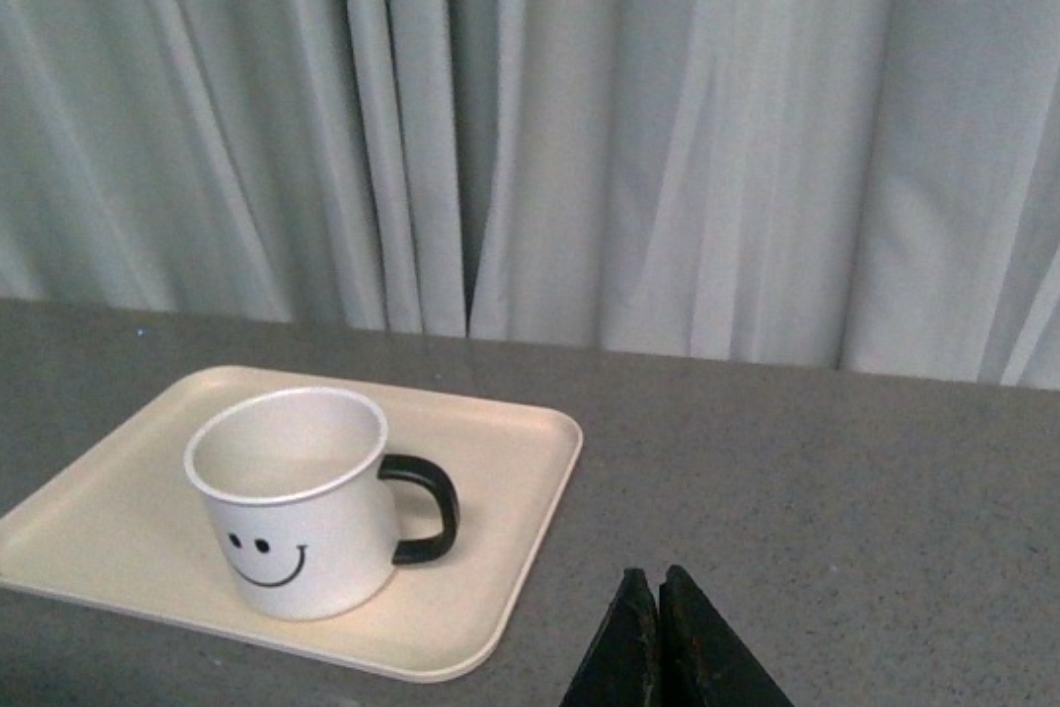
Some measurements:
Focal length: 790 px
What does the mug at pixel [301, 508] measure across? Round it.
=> About 10 cm
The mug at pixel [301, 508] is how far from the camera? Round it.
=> About 35 cm
